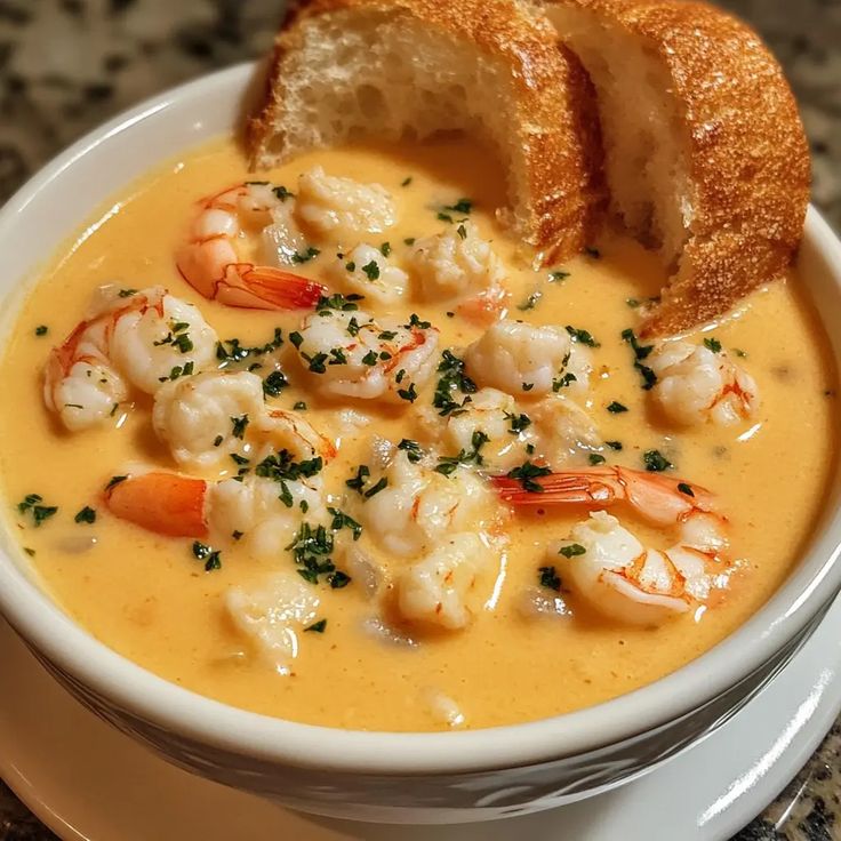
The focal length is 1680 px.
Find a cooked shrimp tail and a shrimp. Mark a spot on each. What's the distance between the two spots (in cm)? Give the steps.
Cooked shrimp tail: at (613, 491), depth ≈ 31.2 cm
Shrimp: at (623, 553), depth ≈ 29.6 cm
Offset in the image plane ≈ 1.0 cm
Depth offset = 31.2 - 29.6 = 1.6 cm
Distance = √(offset in the image plane² + depth offset²) = √(1.0² + 1.6²) = 1.9 cm
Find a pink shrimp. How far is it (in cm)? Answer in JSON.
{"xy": [227, 265], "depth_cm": 35.4}
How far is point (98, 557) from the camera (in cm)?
30.6
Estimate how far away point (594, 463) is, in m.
0.321
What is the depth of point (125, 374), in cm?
32.9
